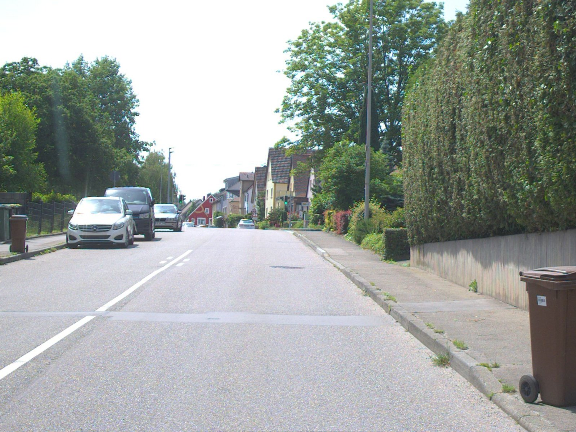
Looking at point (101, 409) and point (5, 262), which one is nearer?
point (101, 409)

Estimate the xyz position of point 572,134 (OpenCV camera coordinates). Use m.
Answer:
(2.71, -0.77, 11.71)

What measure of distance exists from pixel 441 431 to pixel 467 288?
11.1 metres

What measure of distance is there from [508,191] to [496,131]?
87 cm

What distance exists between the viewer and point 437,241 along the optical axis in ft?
79.7

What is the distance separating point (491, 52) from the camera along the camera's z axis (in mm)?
15330

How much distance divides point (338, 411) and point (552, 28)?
15.3 feet

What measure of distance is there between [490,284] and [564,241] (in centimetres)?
445

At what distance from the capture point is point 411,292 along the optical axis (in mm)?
18663

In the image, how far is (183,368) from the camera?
36.2ft

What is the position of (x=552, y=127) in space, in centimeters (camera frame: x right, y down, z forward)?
(264, -88, 1232)

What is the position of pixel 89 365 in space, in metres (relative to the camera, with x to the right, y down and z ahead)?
(-1.77, 1.32, 10.98)

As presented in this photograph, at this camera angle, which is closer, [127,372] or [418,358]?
[127,372]

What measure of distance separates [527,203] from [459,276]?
640cm

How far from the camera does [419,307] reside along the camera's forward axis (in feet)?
52.8

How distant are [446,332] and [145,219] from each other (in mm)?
31672

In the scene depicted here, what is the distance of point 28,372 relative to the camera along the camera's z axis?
10460 millimetres

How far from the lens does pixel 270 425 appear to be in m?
8.28

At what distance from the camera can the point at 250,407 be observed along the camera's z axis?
9.04 metres

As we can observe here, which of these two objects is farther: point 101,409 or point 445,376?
point 445,376

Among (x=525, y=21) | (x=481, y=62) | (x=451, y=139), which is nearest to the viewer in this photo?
(x=525, y=21)

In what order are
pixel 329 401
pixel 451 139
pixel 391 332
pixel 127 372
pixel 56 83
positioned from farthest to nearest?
pixel 56 83 → pixel 451 139 → pixel 391 332 → pixel 127 372 → pixel 329 401

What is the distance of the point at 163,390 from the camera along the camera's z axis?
383 inches
